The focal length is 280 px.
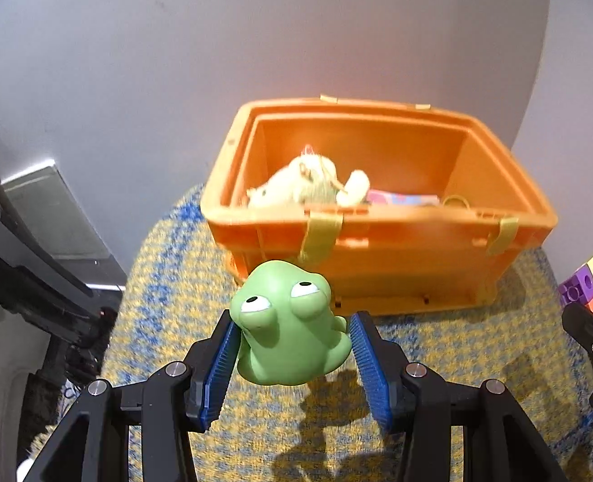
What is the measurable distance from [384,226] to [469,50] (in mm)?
346

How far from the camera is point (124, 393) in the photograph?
6.3 centimetres

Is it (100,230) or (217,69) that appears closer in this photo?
(217,69)

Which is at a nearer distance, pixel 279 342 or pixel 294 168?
pixel 279 342

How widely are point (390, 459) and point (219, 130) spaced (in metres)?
0.467

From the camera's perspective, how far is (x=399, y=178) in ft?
1.135

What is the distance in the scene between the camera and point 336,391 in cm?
22.3

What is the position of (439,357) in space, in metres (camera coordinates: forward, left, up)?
(0.234, -0.143, -0.116)

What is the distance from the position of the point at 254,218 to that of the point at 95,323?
70.3 cm

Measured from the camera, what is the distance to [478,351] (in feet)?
0.750

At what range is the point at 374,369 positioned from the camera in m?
0.075

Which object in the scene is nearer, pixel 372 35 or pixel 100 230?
pixel 372 35

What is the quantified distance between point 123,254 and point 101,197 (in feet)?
0.650

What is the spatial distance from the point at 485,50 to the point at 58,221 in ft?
3.148

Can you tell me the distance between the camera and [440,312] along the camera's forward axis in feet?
0.870

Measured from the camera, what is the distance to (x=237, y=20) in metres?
0.271

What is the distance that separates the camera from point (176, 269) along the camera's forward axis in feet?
1.025

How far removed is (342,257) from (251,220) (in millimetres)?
77

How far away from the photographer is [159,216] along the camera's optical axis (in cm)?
53.4

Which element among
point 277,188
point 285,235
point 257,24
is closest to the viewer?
point 285,235

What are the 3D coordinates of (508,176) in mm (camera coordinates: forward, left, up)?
(221, -219, 69)

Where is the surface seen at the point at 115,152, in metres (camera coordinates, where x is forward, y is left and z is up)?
(0.411, 0.330, 0.164)

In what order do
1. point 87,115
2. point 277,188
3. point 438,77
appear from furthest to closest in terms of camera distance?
point 87,115, point 438,77, point 277,188
